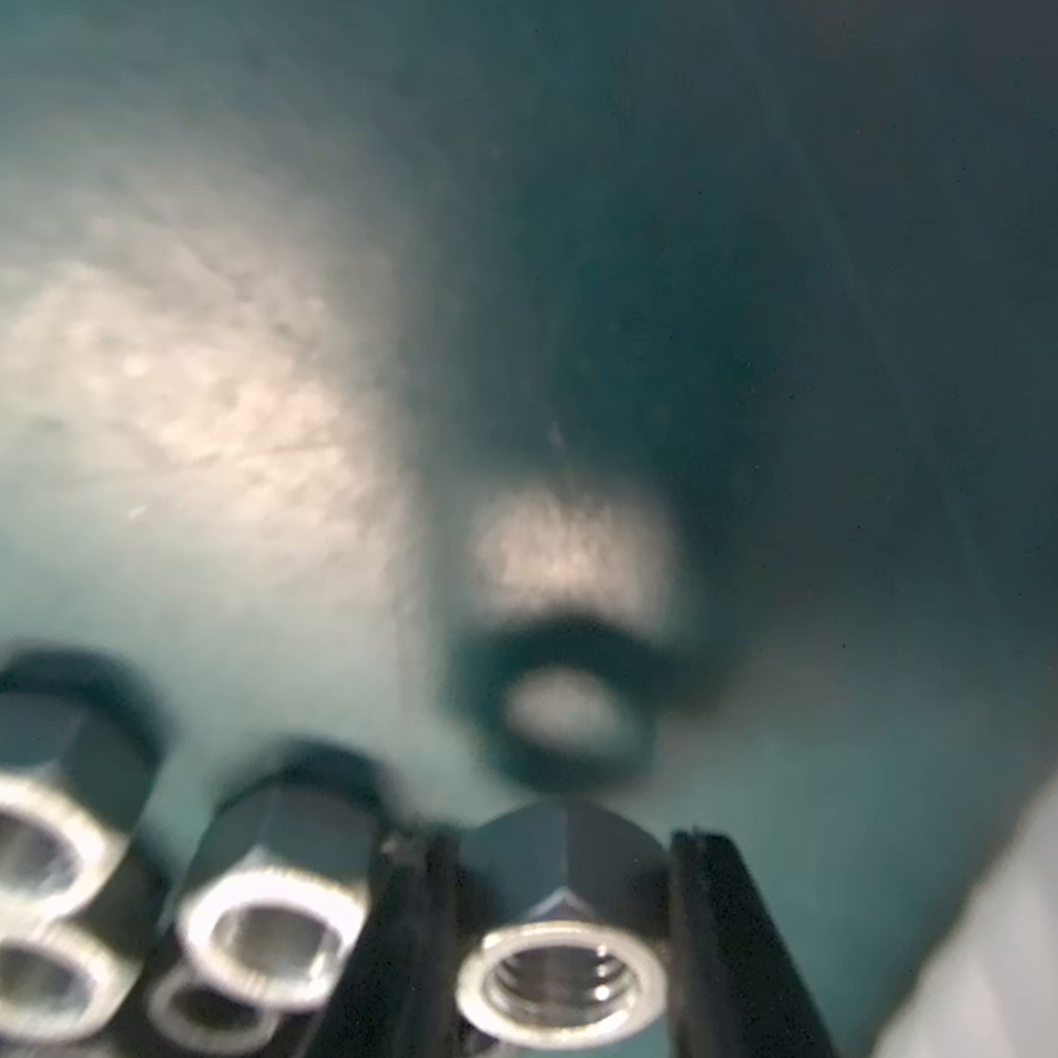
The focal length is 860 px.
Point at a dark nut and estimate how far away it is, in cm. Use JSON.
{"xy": [558, 983], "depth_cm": 8.8}
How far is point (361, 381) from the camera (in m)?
0.09
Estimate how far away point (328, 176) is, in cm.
7.7
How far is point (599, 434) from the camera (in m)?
0.09
